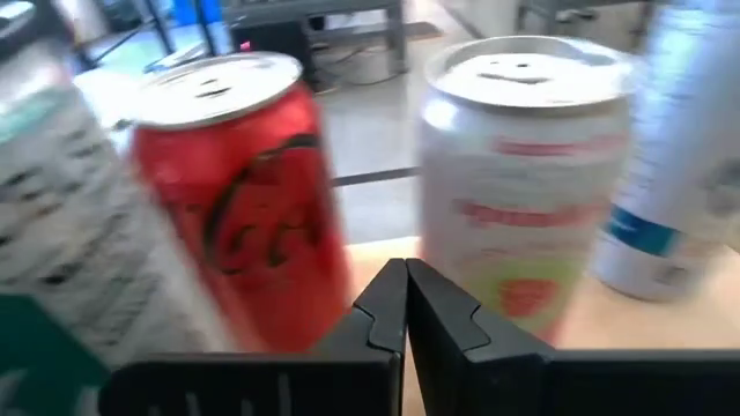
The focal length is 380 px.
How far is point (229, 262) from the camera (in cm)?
12.5
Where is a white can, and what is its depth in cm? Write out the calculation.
Location: (522, 184)
Endpoints: (420, 182), (611, 192)
Span in the image = sqrt((611 - 420)^2 + (192 - 182)^2) = 191 px
True span: about 5.2 cm
Distance from the camera = focal length * true span / span in the image = 380 * 5.2 / 191 = 10.3 cm
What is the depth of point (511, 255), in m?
0.11
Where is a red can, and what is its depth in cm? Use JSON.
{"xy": [237, 198], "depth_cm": 11.1}
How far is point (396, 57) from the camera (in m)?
3.04
